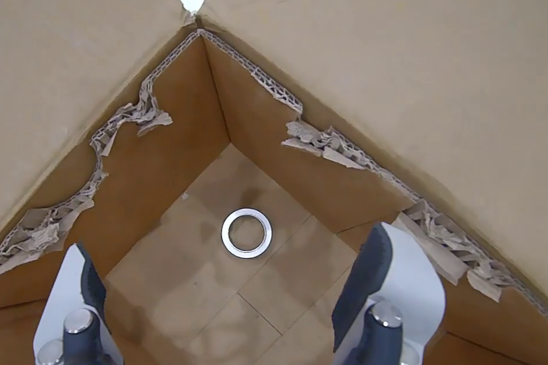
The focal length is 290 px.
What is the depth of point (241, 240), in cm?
29.7
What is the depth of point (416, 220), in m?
0.144
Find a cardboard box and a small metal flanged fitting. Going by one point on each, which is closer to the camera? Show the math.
Cardboard box: at (364, 64), depth ≈ 13.2 cm
Small metal flanged fitting: at (255, 214), depth ≈ 28.9 cm
Depths: 13.2 < 28.9
Answer: cardboard box
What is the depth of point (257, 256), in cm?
29.3
